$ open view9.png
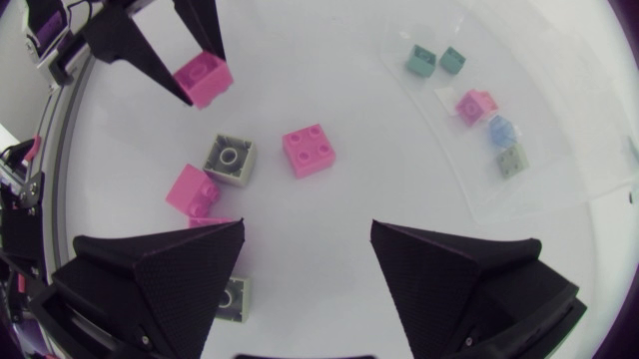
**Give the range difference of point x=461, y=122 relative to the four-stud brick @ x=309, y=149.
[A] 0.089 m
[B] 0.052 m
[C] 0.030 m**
B

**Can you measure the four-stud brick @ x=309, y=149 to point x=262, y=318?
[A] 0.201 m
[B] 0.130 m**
B

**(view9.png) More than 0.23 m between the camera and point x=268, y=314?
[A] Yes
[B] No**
B

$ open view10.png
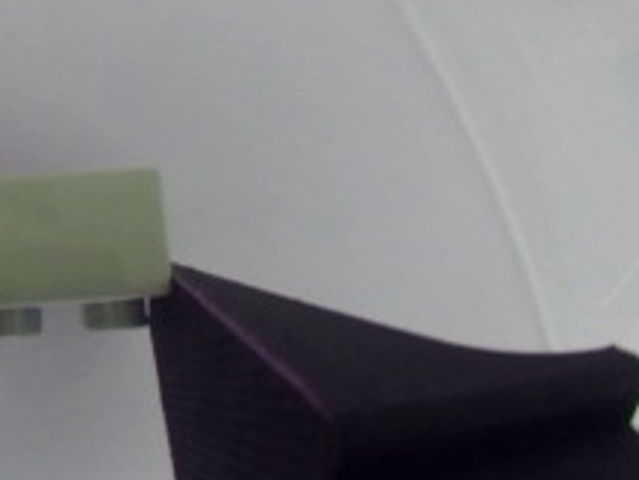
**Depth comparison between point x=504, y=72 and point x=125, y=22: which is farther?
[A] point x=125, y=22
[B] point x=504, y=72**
B

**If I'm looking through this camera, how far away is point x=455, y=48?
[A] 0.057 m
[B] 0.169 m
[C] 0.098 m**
B

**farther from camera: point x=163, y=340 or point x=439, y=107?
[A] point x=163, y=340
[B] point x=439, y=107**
B

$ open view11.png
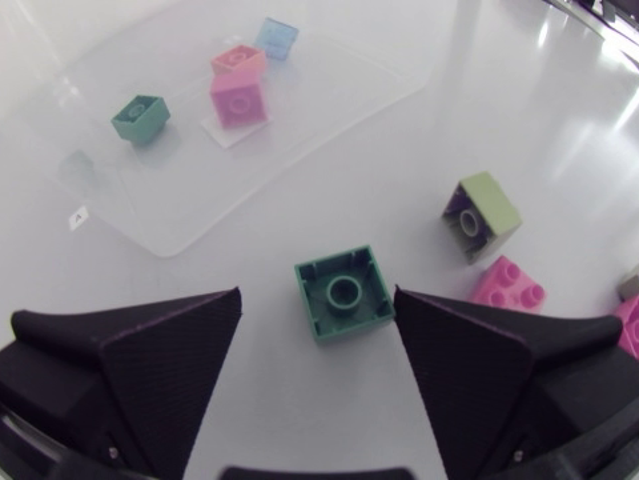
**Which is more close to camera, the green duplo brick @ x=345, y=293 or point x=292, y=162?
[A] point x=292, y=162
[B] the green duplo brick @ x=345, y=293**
B

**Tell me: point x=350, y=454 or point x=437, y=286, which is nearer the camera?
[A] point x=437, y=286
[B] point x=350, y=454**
B

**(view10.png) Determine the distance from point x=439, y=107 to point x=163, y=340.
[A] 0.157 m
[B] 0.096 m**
B

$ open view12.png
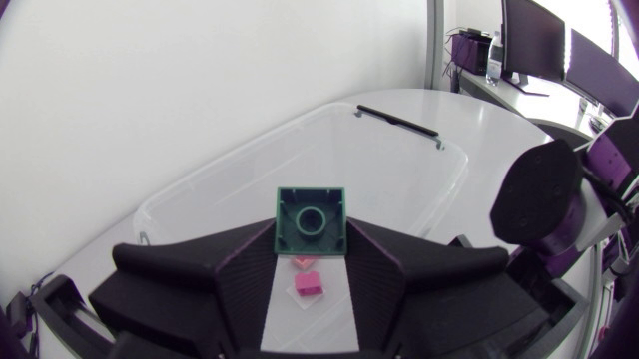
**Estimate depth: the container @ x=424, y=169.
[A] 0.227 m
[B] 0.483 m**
A

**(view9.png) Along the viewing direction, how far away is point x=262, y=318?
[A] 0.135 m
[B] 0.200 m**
A

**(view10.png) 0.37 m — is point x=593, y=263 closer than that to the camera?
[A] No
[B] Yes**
B

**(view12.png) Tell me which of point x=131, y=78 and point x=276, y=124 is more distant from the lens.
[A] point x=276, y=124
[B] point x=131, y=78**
A

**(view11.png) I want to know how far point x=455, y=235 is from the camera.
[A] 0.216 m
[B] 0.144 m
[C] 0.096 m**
B

